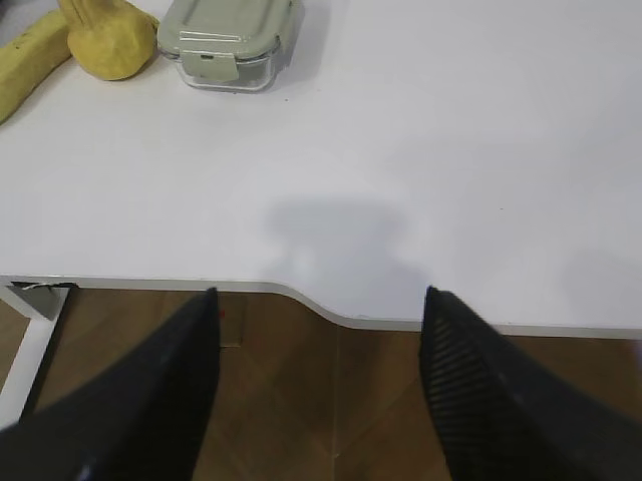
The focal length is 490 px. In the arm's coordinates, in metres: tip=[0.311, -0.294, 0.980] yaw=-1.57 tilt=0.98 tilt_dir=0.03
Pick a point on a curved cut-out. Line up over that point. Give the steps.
Curved cut-out: at (341, 316)
Spot straight below the gripper: (328, 439)
Error right in the image ≈ 0.010 m
Error up in the image ≈ 0.074 m
Image right, in the arm's axes = (cos(yaw), sin(yaw)) = (cos(-1.57), sin(-1.57)) = (0.001, -1.000)
Image up, in the arm's axes = (-sin(yaw), cos(yaw)) = (1.000, 0.001)
Move = error right · image right + error up · image up = 0.010 · (0.001, -1.000) + 0.074 · (1.000, 0.001) = (0.074, -0.010) m
Target = tip + move = (0.311, -0.294) + (0.074, -0.010) = (0.385, -0.304) m
Length of the move = √(0.074² + (-0.010)²) = 0.075 m
Lined up already (within 0.02 m)? 0.075 ≥ 0.02, so no
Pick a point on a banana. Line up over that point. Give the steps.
Banana: at (26, 66)
Spot straight below the gripper: (328, 439)
Error right in the image ≈ -0.260 m
Error up in the image ≈ 0.311 m
Image right, in the arm's axes = (cos(yaw), sin(yaw)) = (cos(-1.57), sin(-1.57)) = (0.001, -1.000)
Image up, in the arm's axes = (-sin(yaw), cos(yaw)) = (1.000, 0.001)
Move = error right · image right + error up · image up = -0.260 · (0.001, -1.000) + 0.311 · (1.000, 0.001) = (0.311, 0.260) m
Target = tip + move = (0.311, -0.294) + (0.311, 0.260) = (0.622, -0.034) m
Length of the move = √(0.311² + 0.260²) = 0.405 m
Lined up already (within 0.02 m)? 0.405 ≥ 0.02, so no
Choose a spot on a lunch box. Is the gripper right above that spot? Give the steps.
Lunch box: at (230, 40)
Spot straight below the gripper: (328, 439)
Error right in the image ≈ -0.071 m
Error up in the image ≈ 0.288 m
Image right, in the arm's axes = (cos(yaw), sin(yaw)) = (cos(-1.57), sin(-1.57)) = (0.001, -1.000)
Image up, in the arm's axes = (-sin(yaw), cos(yaw)) = (1.000, 0.001)
Move = error right · image right + error up · image up = -0.071 · (0.001, -1.000) + 0.288 · (1.000, 0.001) = (0.288, 0.071) m
Target = tip + move = (0.311, -0.294) + (0.288, 0.071) = (0.599, -0.223) m
Length of the move = √(0.288² + 0.071²) = 0.297 m
Lined up (within 0.02 m)? 0.297 ≥ 0.02, so no
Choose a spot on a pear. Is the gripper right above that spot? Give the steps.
Pear: at (105, 40)
Spot straight below the gripper: (328, 439)
Error right in the image ≈ -0.181 m
Error up in the image ≈ 0.314 m
Image right, in the arm's axes = (cos(yaw), sin(yaw)) = (cos(-1.57), sin(-1.57)) = (0.001, -1.000)
Image up, in the arm's axes = (-sin(yaw), cos(yaw)) = (1.000, 0.001)
Move = error right · image right + error up · image up = -0.181 · (0.001, -1.000) + 0.314 · (1.000, 0.001) = (0.314, 0.181) m
Target = tip + move = (0.311, -0.294) + (0.314, 0.181) = (0.625, -0.113) m
Length of the move = √(0.314² + 0.181²) = 0.362 m
Lined up (within 0.02 m)? 0.362 ≥ 0.02, so no
